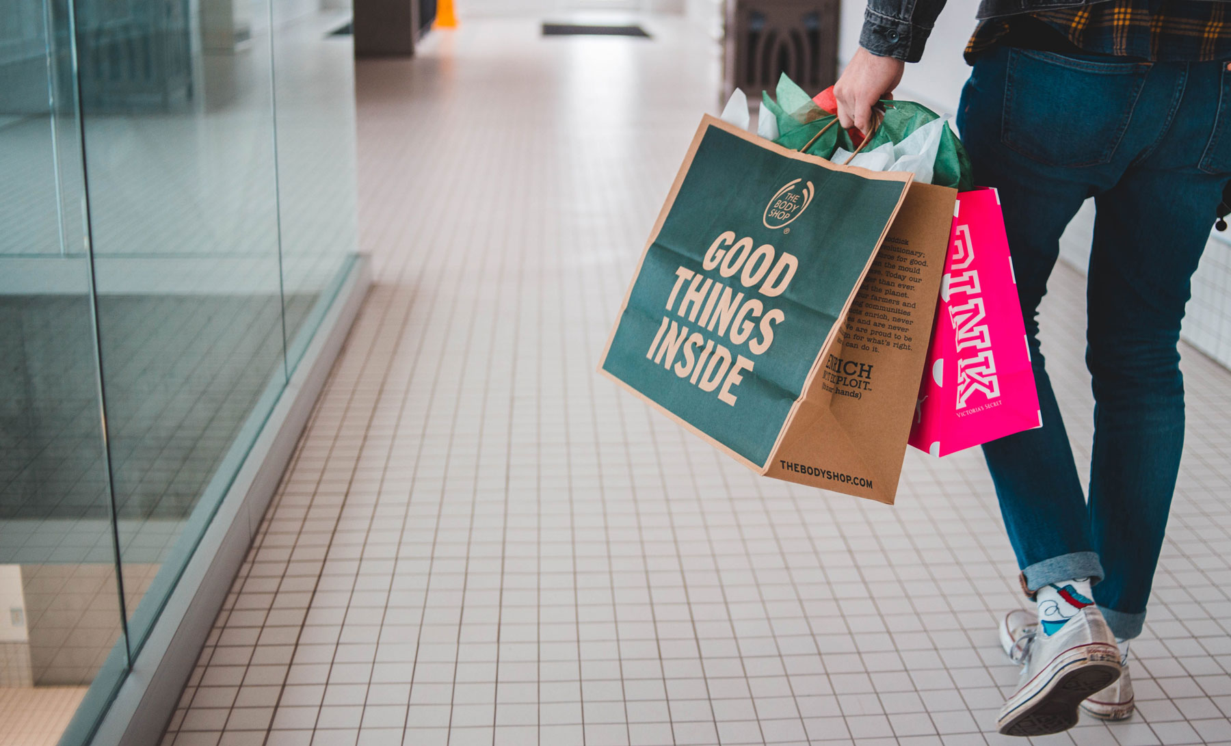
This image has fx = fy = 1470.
Verify: width of the shopping bag at (788,309) > 0.2 meters? yep
What is the Euclidean distance between the shopping bag at (788,309) and the pink shopping bag at (976,341)? 0.2 meters
Sanity check: how long is the pink shopping bag at (976,341) really? 0.3 meters
